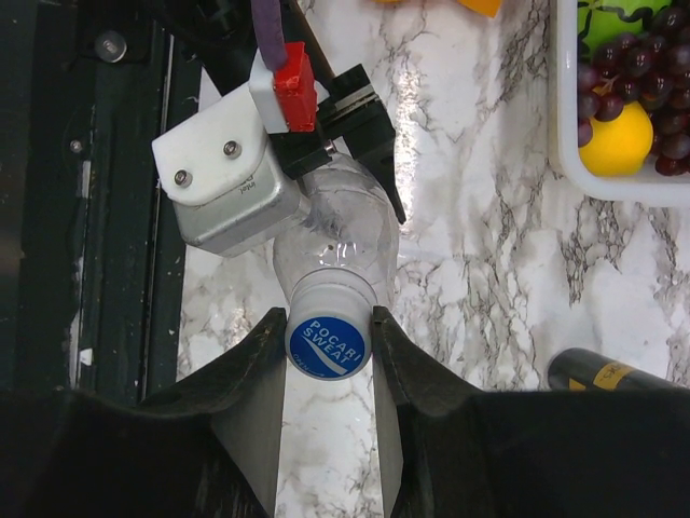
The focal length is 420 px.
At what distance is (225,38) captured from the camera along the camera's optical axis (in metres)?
0.189

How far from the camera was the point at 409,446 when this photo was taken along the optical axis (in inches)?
2.67

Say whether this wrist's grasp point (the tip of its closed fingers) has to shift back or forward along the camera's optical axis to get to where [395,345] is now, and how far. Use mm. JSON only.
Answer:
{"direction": "back", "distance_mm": 44}

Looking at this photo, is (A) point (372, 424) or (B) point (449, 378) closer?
(B) point (449, 378)

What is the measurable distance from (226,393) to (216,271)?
346 millimetres

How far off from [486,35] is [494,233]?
191 millimetres

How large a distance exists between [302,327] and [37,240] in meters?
0.401

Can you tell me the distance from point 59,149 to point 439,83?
0.373m

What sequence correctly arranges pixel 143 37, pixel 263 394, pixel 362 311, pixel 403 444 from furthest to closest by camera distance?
pixel 143 37 > pixel 362 311 > pixel 263 394 > pixel 403 444

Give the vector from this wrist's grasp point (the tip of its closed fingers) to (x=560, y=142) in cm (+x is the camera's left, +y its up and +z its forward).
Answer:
(-15.8, 10.4, 15.2)

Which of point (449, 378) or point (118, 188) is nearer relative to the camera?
point (449, 378)

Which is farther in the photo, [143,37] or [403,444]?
[143,37]

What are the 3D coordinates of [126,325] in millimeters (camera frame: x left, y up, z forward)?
(217, -63, 412)

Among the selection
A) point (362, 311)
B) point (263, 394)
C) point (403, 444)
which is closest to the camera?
point (403, 444)

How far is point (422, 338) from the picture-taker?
408 millimetres

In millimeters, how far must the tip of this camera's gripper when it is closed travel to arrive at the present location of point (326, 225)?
38

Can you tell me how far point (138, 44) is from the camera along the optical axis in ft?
1.323

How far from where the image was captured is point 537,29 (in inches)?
15.83

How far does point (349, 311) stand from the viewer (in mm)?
134

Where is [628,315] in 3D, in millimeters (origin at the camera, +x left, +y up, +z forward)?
(-271, -53, 405)

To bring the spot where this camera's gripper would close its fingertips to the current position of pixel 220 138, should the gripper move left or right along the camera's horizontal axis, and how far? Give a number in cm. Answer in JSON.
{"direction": "left", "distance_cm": 3.5}

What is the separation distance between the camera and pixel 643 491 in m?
0.029

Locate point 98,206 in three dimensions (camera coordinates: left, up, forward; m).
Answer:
(0.243, 0.053, 0.409)

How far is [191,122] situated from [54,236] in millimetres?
354

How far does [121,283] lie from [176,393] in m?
0.383

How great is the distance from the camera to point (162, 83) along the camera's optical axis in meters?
0.409

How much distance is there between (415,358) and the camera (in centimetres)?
9.7
